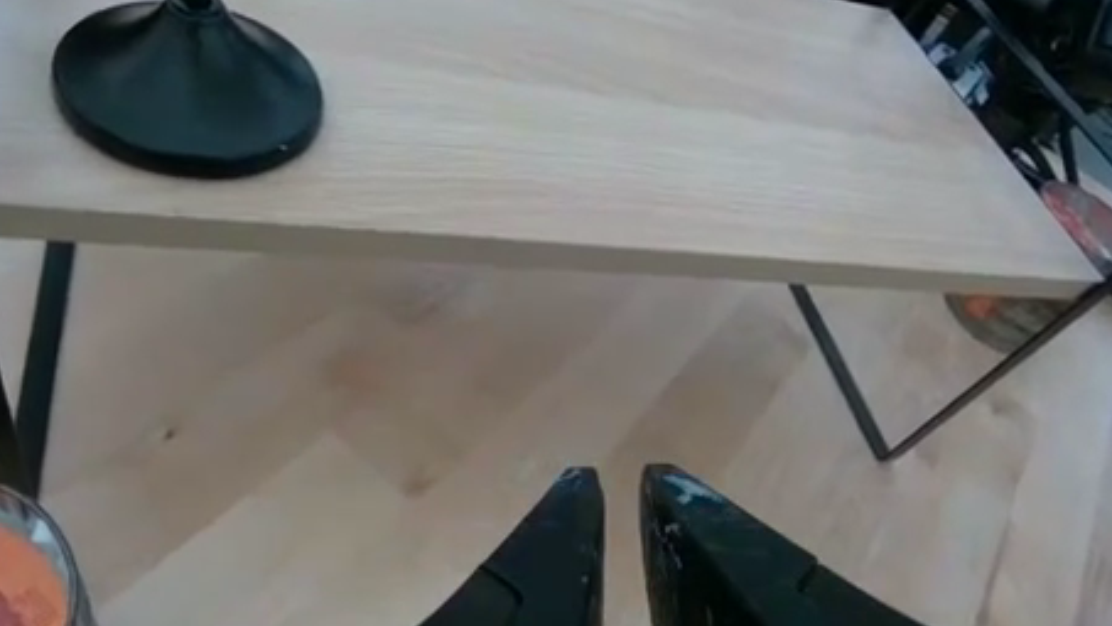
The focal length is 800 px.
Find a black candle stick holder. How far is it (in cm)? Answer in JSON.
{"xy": [185, 89], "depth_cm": 20.9}
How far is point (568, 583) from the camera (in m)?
0.07
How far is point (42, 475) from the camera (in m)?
0.30
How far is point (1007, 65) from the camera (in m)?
0.60
